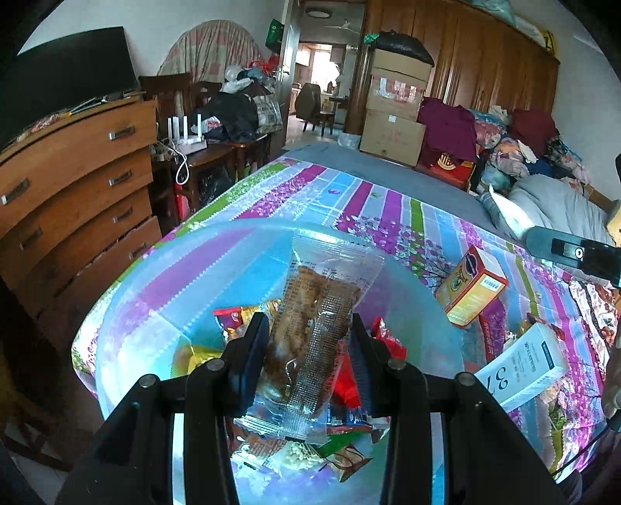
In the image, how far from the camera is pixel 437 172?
1.503 metres

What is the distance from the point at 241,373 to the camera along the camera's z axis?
7.2 cm

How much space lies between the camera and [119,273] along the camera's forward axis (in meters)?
0.849

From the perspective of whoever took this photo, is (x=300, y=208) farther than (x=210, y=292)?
Yes

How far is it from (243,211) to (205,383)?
0.539 m

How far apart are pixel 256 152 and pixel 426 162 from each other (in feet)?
4.203

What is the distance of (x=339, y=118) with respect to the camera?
3.757 metres

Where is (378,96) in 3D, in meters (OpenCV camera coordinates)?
(0.492, -1.168, 1.370)

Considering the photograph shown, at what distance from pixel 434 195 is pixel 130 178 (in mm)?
1290

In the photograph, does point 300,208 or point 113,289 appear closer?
point 113,289

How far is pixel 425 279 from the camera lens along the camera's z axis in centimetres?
48.9

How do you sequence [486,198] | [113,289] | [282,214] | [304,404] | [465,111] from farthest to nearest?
[465,111]
[486,198]
[282,214]
[113,289]
[304,404]

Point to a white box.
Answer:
(524, 367)

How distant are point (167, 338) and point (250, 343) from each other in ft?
0.866

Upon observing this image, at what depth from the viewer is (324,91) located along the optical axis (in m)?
3.681

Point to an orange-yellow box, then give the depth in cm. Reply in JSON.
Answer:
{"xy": [471, 284], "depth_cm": 33.8}

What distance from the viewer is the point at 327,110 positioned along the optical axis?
3.861m

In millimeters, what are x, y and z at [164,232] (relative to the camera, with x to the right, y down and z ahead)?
(-905, -169, 1286)

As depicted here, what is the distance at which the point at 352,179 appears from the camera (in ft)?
2.805

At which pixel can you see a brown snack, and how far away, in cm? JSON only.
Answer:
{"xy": [310, 311], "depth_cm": 10.5}
